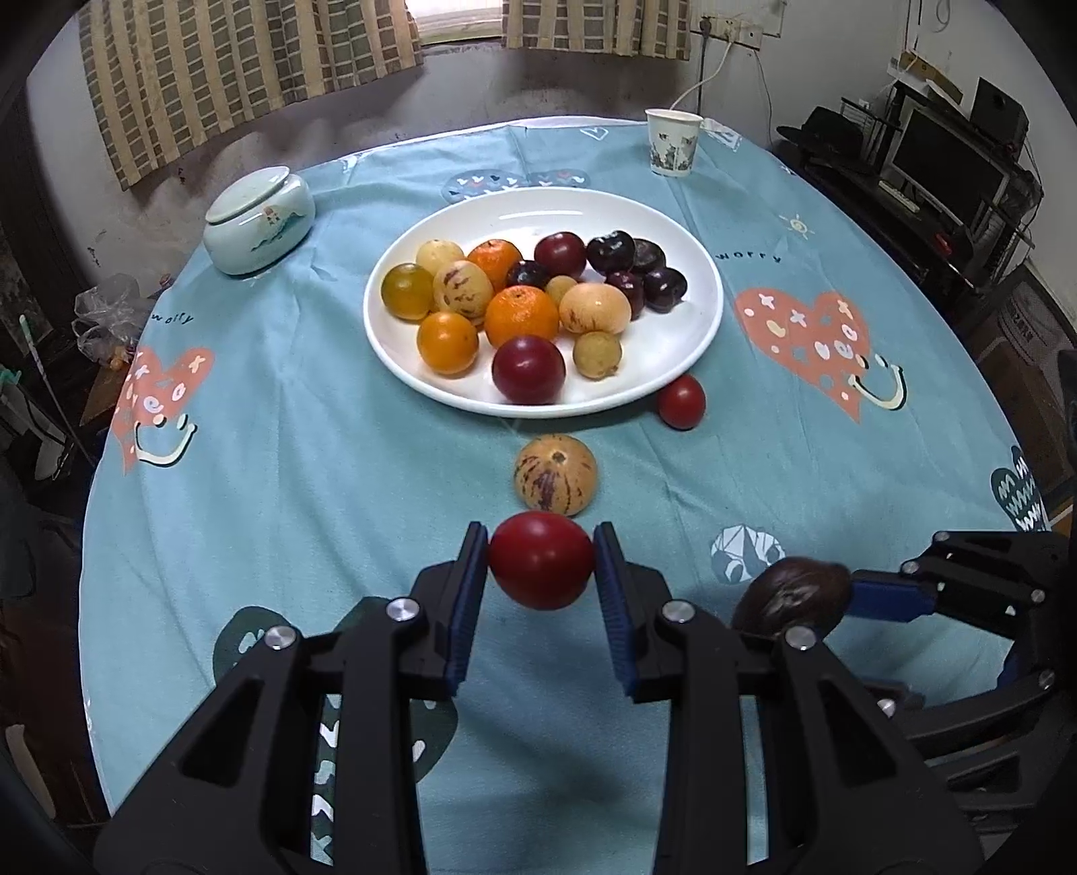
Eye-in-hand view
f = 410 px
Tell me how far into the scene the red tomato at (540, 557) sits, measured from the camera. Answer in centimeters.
10.9 centimeters
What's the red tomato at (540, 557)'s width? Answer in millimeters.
30 millimeters
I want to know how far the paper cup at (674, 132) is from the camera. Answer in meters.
0.376 meters
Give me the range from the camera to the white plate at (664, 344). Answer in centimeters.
26.0 centimeters
